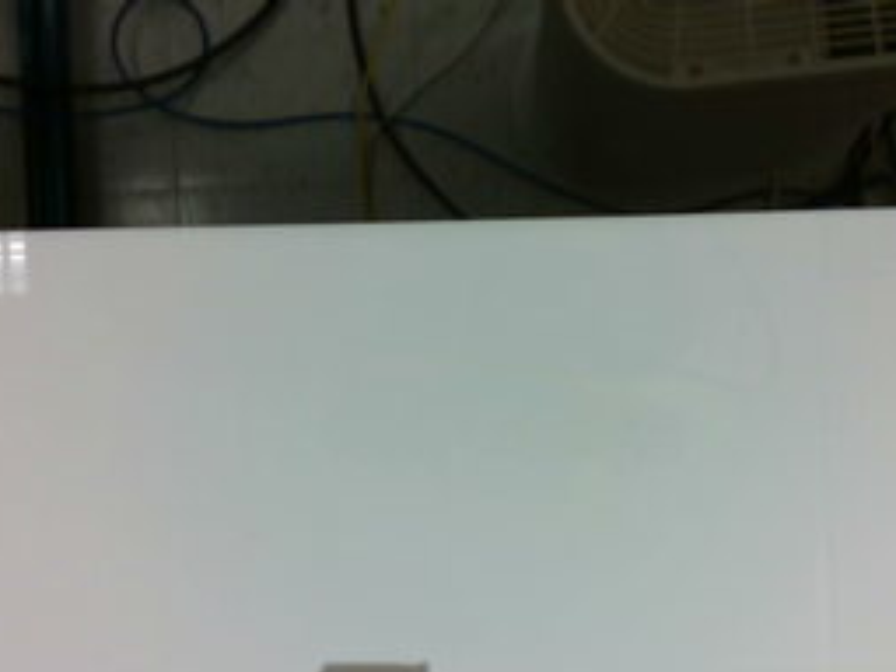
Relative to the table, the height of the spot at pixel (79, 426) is 0 mm.
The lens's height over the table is 373 mm.
